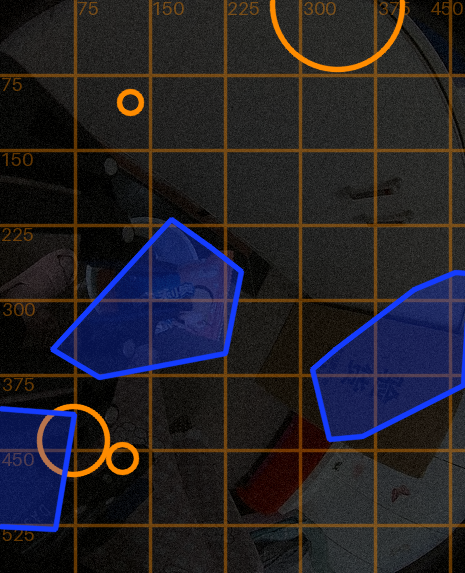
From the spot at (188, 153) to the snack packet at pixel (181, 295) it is 44 centimetres.
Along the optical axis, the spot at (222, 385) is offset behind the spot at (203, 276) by 74 centimetres.
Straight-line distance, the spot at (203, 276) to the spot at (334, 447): 119 centimetres.
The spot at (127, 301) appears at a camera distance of 11 centimetres.
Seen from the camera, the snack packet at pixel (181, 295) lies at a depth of 12 centimetres.
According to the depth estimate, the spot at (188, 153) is 43 centimetres from the camera.
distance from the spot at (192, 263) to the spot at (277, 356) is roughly 89 centimetres
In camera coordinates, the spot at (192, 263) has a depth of 13 centimetres.
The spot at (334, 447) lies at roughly 79 centimetres from the camera.
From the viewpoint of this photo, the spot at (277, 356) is 93 centimetres away.
